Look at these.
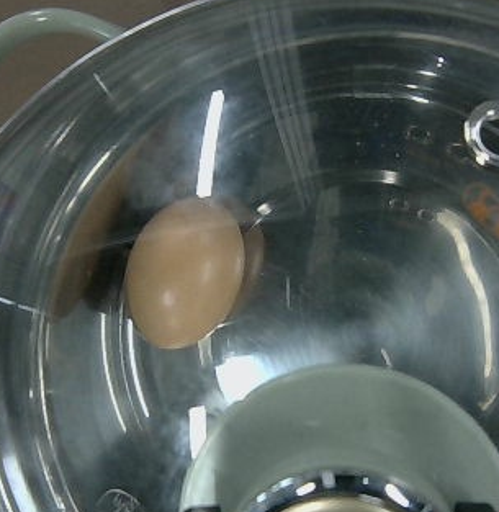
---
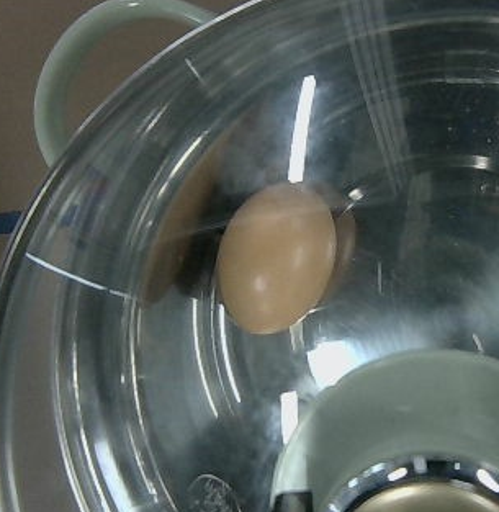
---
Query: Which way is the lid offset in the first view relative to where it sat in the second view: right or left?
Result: left
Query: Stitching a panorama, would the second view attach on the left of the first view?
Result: yes
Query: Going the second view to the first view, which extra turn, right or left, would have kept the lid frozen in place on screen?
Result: left
